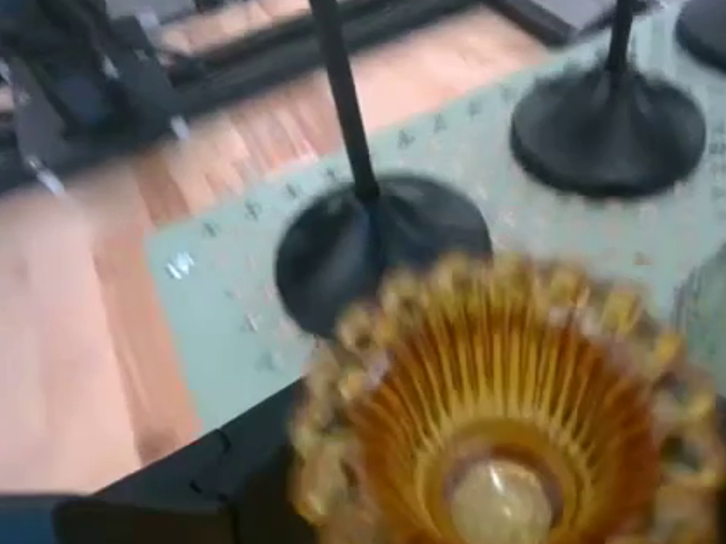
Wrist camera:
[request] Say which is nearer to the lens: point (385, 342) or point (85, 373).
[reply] Point (385, 342).
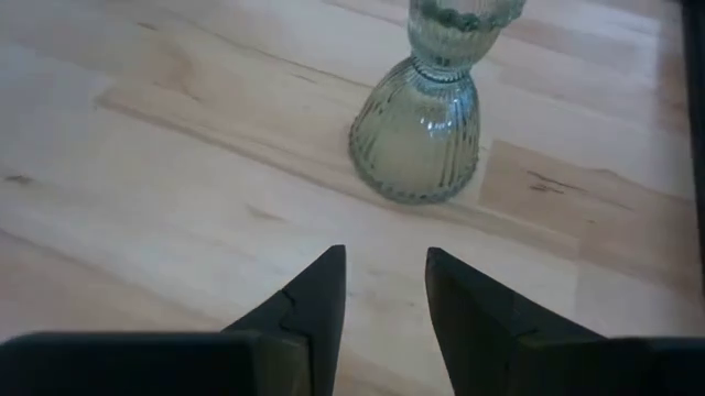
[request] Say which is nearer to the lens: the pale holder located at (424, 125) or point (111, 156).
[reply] The pale holder located at (424, 125).
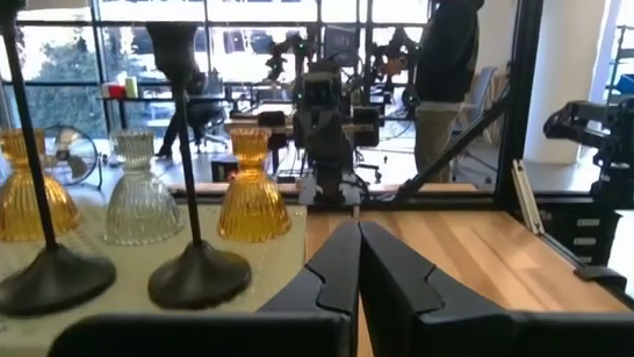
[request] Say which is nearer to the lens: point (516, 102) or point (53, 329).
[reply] Point (53, 329).
